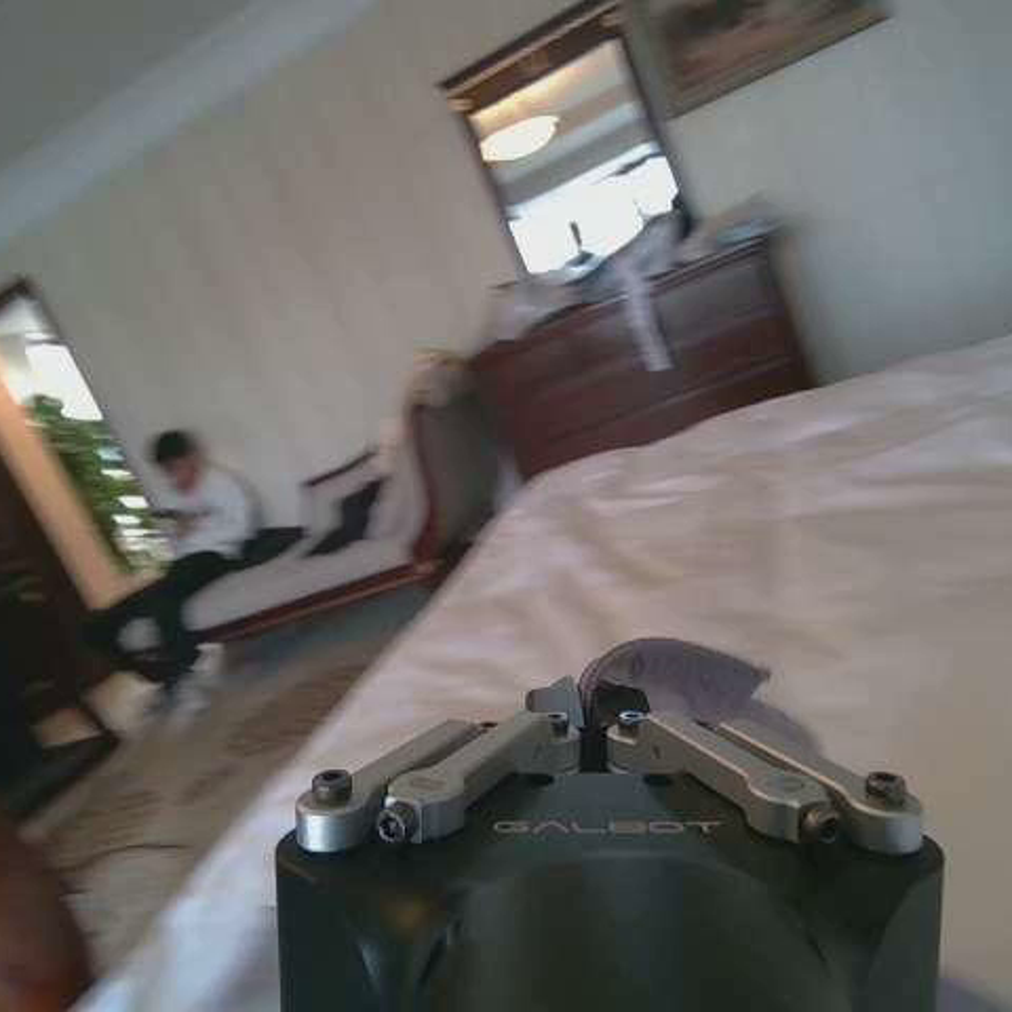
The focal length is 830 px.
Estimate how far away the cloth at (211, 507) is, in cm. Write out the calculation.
Physical size: about 42.6 cm
Edges: (211, 466), (211, 551)
Apparent size = 551 - 466 = 85 px
Distance from the camera = focal length * physical size / apparent size = 830 * 42.6 / 85 = 416.0 cm
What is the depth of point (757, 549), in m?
0.854
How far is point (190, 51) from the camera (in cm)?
340.8
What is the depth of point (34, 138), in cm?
358.1
